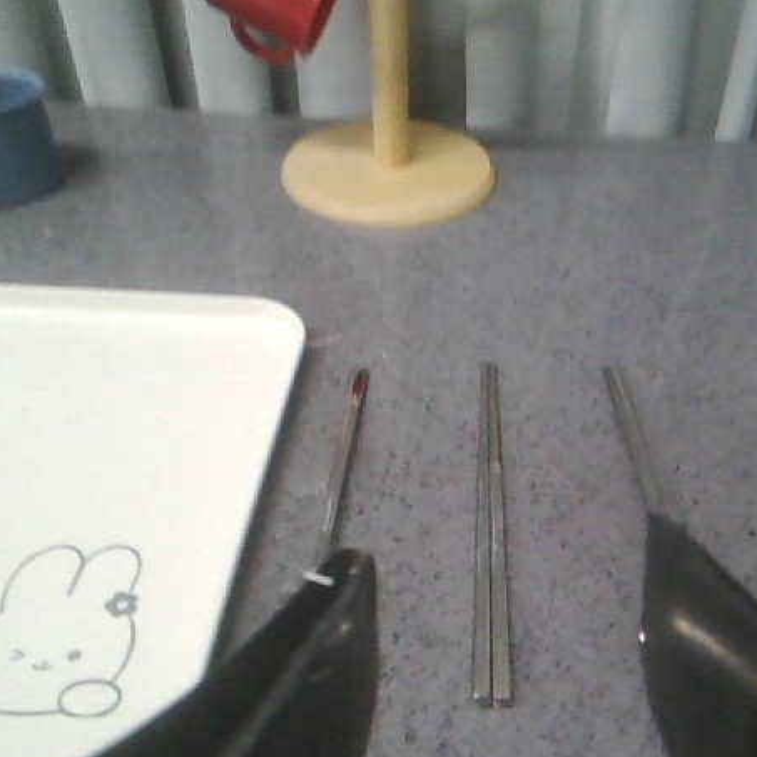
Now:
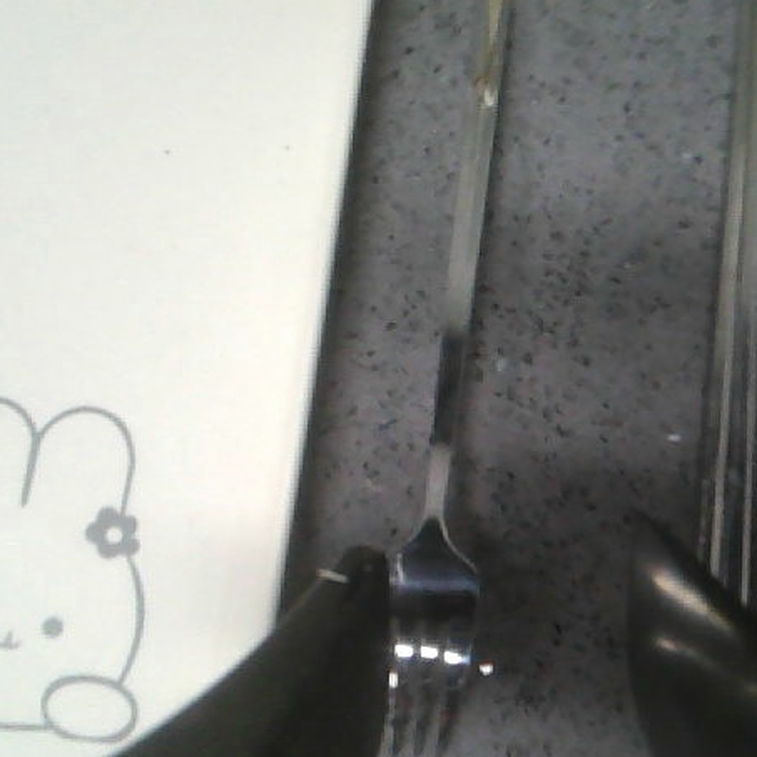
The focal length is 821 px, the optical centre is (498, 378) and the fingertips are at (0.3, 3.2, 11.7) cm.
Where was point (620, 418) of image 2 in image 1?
[430, 530]
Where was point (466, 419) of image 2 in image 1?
[340, 538]
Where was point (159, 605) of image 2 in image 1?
[144, 637]
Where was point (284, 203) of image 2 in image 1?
[243, 451]
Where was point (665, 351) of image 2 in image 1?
[454, 500]
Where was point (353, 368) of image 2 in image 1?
[275, 519]
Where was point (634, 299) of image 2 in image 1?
[435, 479]
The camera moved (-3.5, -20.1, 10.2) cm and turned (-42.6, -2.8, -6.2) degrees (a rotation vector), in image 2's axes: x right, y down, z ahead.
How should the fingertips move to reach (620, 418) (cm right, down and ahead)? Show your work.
In image 1: (430, 530)
Lens distortion: small
With the camera's turn undone = (430, 530) rotated by (42.6, 2.8, 6.2) degrees = (484, -143)
Parallax in y = -143 - 418 = -561 px
Pixels from centre = -143 - 378 = -521 px
Depth = (focal length * move down - pixels from centre * move ahead) / parallax = (821 * (-20.1) - (-521) * 10.2) / (-561) = (-16502.1 - (-5314.2)) / (-561) = -11187.9 / (-561) = 19.9 cm
Right of the camera = (x - centre x) * depth / focal length = (620 - 498) * 19.9 / 821 = 3.0 cm
Down from the camera = (y - centre y) * depth / focal length = (418 - 378) * 19.9 / 821 = 1.0 cm
From the fingertips = (right, down, depth) - fingertips = (3.0, 1.0, 19.9) - (0.3, 3.2, 11.7) = (2.7, -2.2, 8.2) cm
Between the fingers? no
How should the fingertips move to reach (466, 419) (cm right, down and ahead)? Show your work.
In image 1: (340, 538)
Lens distortion: small
With the camera's turn undone = (340, 538) rotated by (42.6, 2.8, 6.2) degrees = (381, -144)
Parallax in y = -144 - 419 = -563 px
Pixels from centre = -144 - 378 = -522 px
Depth = (focal length * move down - pixels from centre * move ahead) / parallax = (821 * (-20.1) - (-522) * 10.2) / (-563) = (-16502.1 - (-5324.4)) / (-563) = -11177.7 / (-563) = 19.9 cm
Right of the camera = (x - centre x) * depth / focal length = (466 - 498) * 19.9 / 821 = -0.8 cm
Down from the camera = (y - centre y) * depth / focal length = (419 - 378) * 19.9 / 821 = 1.0 cm
From the fingertips = (right, down, depth) - fingertips = (-0.8, 1.0, 19.9) - (0.3, 3.2, 11.7) = (-1.1, -2.2, 8.2) cm
Between the fingers? no
